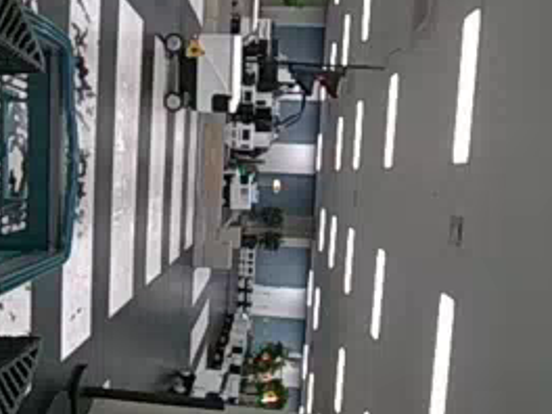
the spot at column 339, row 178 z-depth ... 10.51 m
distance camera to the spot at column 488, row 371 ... 3.42 m
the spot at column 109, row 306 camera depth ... 3.08 m
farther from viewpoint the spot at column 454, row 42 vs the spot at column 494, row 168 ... the spot at column 454, row 42
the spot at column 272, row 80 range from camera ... 9.92 m
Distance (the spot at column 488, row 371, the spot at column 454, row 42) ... 2.91 m
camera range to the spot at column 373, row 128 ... 7.64 m
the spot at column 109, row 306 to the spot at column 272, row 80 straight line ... 7.75 m
